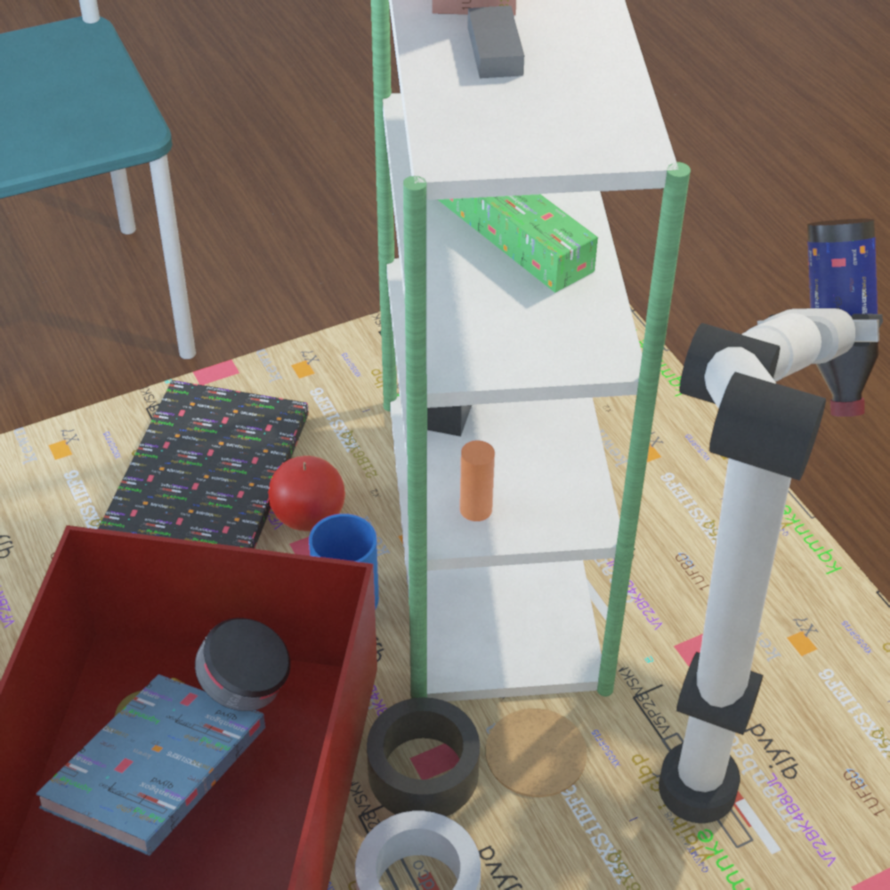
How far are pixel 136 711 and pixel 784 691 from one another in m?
0.643

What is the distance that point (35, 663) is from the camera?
1.460m

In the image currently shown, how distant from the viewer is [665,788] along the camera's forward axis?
1486 millimetres

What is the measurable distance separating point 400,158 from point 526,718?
22.05 inches

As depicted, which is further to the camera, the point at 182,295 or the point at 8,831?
the point at 182,295

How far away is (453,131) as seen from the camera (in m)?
1.155

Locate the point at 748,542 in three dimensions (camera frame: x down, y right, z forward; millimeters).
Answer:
(70, 217, 1128)

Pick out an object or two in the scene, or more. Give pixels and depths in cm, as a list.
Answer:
- can [242,664]: 146.1 cm

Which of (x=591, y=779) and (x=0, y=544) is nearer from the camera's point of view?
(x=591, y=779)

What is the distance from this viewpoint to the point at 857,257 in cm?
137.8

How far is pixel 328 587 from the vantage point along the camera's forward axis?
4.971 feet

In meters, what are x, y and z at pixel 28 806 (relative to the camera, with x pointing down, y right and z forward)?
(0.342, -0.393, 1.490)

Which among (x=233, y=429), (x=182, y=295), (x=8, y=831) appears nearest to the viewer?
(x=8, y=831)

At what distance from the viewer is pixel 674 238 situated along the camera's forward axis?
45.69 inches

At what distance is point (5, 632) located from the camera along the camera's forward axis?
163.8 cm

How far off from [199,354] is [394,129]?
4.442ft

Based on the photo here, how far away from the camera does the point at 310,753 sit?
1537mm

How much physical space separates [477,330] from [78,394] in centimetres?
156.0
